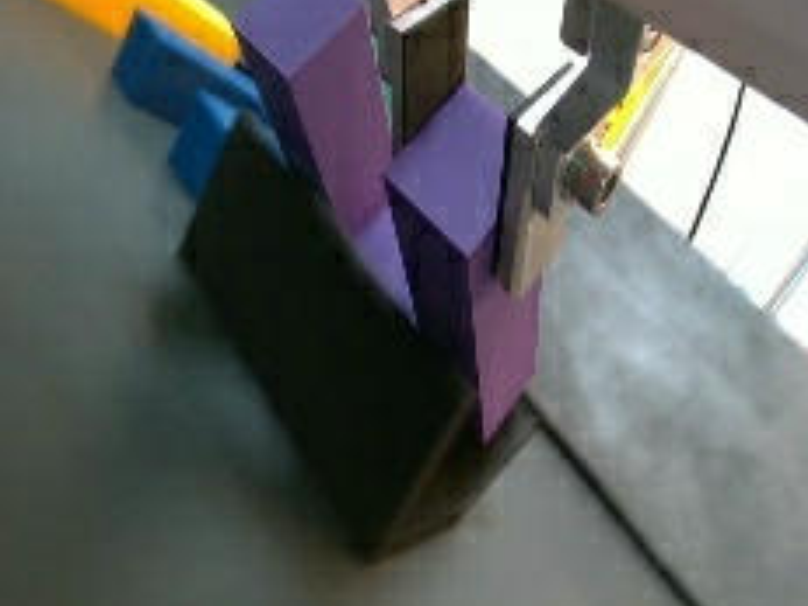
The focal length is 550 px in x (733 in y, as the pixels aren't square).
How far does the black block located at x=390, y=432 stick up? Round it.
It's 0.05 meters tall.

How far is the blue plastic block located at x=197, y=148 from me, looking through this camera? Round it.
Close to 0.25 meters.

